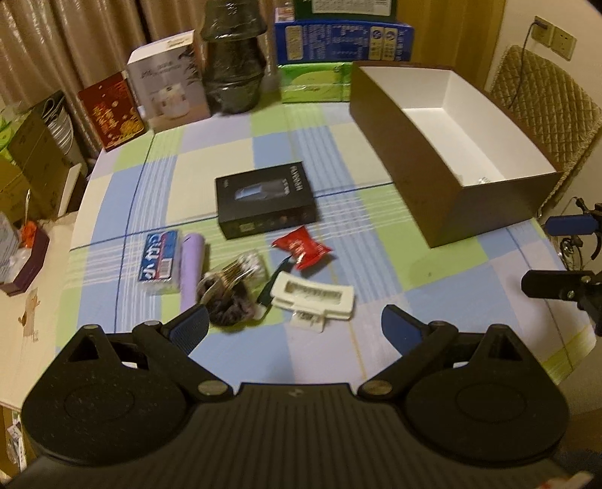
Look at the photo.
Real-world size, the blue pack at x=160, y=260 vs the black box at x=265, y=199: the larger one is the black box.
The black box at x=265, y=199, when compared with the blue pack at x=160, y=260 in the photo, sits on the right.
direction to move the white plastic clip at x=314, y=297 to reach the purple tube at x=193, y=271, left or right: left
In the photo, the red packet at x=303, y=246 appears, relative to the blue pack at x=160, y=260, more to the right.
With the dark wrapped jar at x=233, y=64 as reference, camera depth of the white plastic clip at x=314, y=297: closer.
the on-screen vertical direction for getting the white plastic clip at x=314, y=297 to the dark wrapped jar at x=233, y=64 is up
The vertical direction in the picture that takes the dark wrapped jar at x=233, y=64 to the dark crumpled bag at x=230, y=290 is down.
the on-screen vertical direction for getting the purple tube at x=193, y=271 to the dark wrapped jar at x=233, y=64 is up
